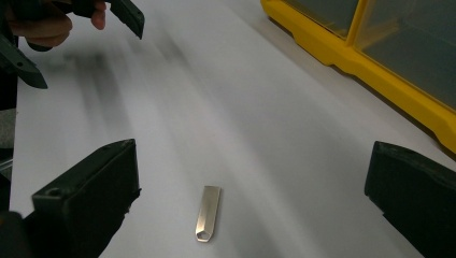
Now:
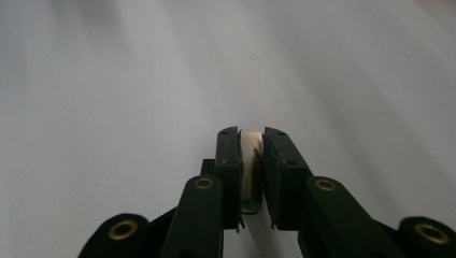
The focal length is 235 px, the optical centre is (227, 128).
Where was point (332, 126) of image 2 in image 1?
[268, 175]
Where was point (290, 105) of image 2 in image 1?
[240, 164]
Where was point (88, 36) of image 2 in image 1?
[108, 132]
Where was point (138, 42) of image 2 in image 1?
[140, 133]
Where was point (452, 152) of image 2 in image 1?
[348, 183]
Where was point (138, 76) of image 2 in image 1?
[140, 156]
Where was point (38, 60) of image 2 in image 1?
[76, 152]
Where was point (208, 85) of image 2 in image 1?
[186, 156]
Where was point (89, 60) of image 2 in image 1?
hidden
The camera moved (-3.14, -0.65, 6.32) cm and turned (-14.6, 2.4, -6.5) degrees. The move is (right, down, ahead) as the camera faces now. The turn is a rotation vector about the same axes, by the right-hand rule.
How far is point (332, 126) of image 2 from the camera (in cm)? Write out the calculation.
In image 1: (268, 175)
Lens distortion: small
Corrected for the turn = (268, 175) rotated by (14.6, -2.4, 6.5) degrees = (255, 118)
Parallax in x = 255 - 332 = -77 px
Pixels from centre = 255 - 227 = 28 px
Depth = (focal length · move right - pixels from centre · move ahead) / parallax = (235 · (-3.14) - 28 · 6.32) / (-77) = (-737.9 - 176.96) / (-77) = -914.86 / (-77) = 11.9 cm
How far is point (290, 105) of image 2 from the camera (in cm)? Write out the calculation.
In image 1: (240, 164)
Lens distortion: small
Corrected for the turn = (240, 164) rotated by (14.6, -2.4, 6.5) degrees = (229, 105)
Parallax in x = 229 - 290 = -61 px
Pixels from centre = 229 - 227 = 2 px
Depth = (focal length · move right - pixels from centre · move ahead) / parallax = (235 · (-3.14) - 2 · 6.32) / (-61) = (-737.9 - 12.64) / (-61) = -750.54 / (-61) = 12.3 cm
